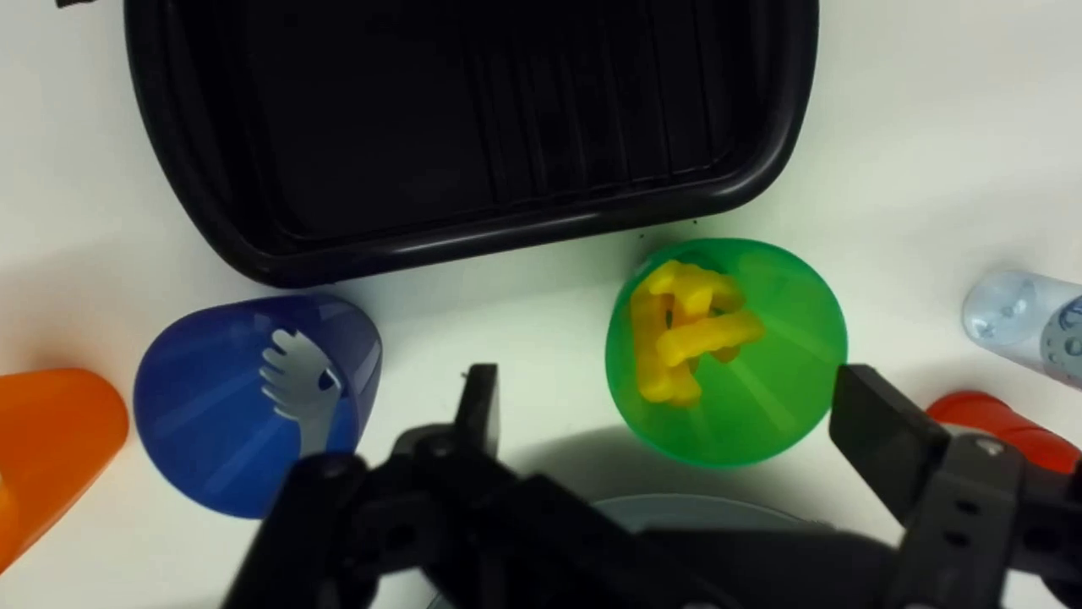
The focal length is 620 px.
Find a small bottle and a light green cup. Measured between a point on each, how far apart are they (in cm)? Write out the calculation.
Small bottle: pixel (1024, 305), depth ≈ 24.3 cm
Light green cup: pixel (764, 404), depth ≈ 22.9 cm
Gap in the image plane ≈ 11.2 cm
Depth gap = 24.3 - 22.9 = 1.4 cm
Total distance = √(gap in the image plane² + depth gap²) = √(11.2² + 1.4²) = 11.3 cm
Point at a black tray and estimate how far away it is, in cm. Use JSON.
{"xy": [389, 134], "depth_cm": 26.4}
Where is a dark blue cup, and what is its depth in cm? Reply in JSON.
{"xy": [257, 379], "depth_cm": 27.0}
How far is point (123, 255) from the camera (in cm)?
28.3
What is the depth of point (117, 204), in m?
0.278
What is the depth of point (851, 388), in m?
0.150
